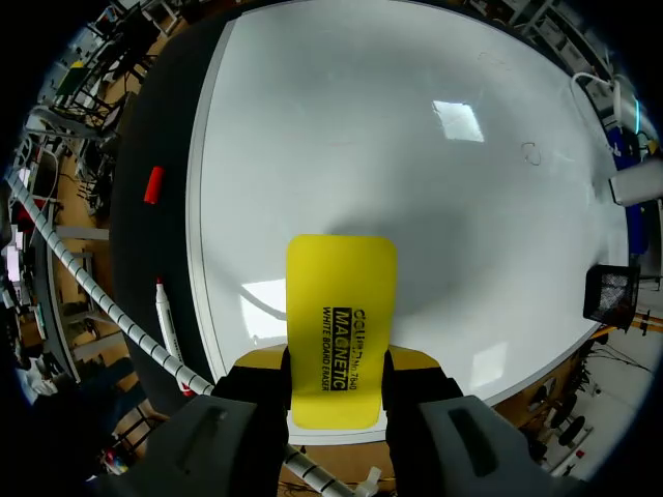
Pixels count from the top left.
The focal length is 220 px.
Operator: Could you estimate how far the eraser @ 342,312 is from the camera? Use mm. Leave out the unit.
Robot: 87
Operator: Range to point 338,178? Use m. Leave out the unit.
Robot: 0.155
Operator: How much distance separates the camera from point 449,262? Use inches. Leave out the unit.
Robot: 6.1
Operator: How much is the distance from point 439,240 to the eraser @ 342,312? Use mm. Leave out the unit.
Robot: 107
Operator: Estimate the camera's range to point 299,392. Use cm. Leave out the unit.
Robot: 8.8
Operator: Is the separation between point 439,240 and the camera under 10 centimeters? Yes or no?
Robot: no
